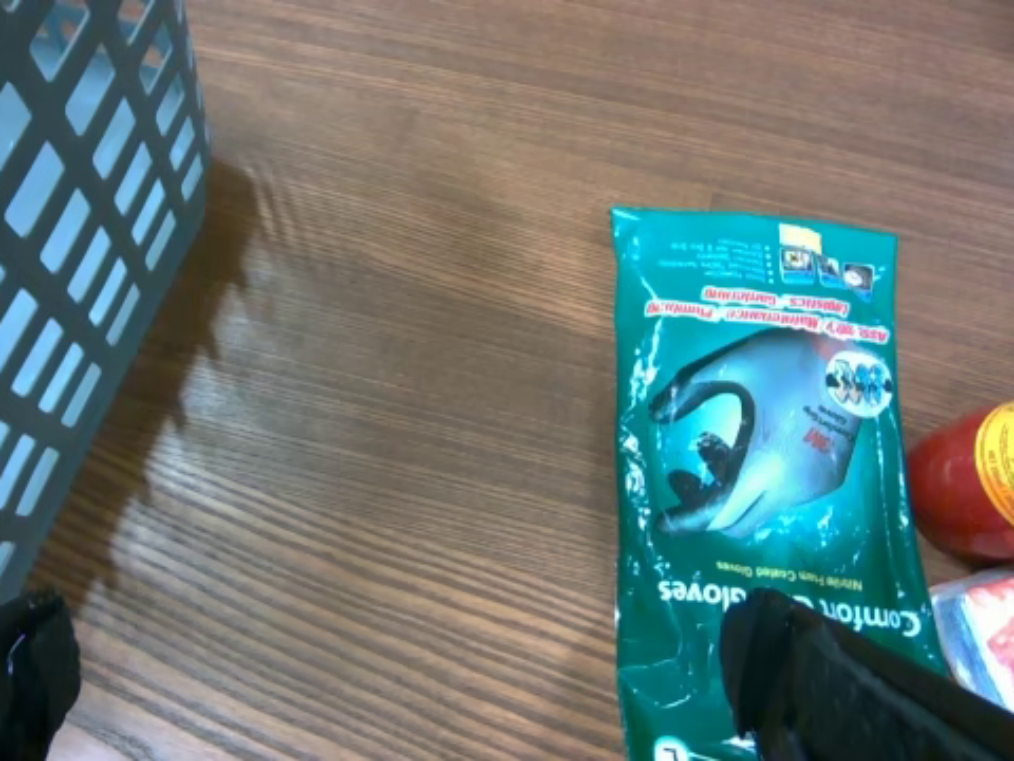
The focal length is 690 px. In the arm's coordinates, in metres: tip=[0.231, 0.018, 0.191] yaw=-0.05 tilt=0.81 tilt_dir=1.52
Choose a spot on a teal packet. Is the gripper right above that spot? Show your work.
Teal packet: at (761, 453)
Spot straight below the gripper: (400, 632)
Error right in the image ≈ 0.156 m
Error up in the image ≈ 0.075 m
Image right, in the arm's axes = (cos(yaw), sin(yaw)) = (cos(-0.05), sin(-0.05)) = (0.999, -0.050)
Image up, in the arm's axes = (-sin(yaw), cos(yaw)) = (0.050, 0.999)
Move = error right × image right + error up × image up = 0.156 × (0.999, -0.050) + 0.075 × (0.050, 0.999) = (0.160, 0.067) m
New position = tip + move = (0.231, 0.018) + (0.160, 0.067) = (0.391, 0.085) m
Length of the move = √(0.160² + 0.067²) = 0.173 m
Lined up (within 0.02 m)? 0.173 ≥ 0.02, so no
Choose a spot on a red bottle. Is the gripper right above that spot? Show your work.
Red bottle: at (996, 466)
Spot straight below the gripper: (400, 632)
Error right in the image ≈ 0.228 m
Error up in the image ≈ 0.062 m
Image right, in the arm's axes = (cos(yaw), sin(yaw)) = (cos(-0.05), sin(-0.05)) = (0.999, -0.050)
Image up, in the arm's axes = (-sin(yaw), cos(yaw)) = (0.050, 0.999)
Move = error right × image right + error up × image up = 0.228 × (0.999, -0.050) + 0.062 × (0.050, 0.999) = (0.231, 0.051) m
New position = tip + move = (0.231, 0.018) + (0.231, 0.051) = (0.462, 0.069) m
Length of the move = √(0.231² + 0.051²) = 0.237 m
Lined up (within 0.02 m)? 0.237 ≥ 0.02, so no
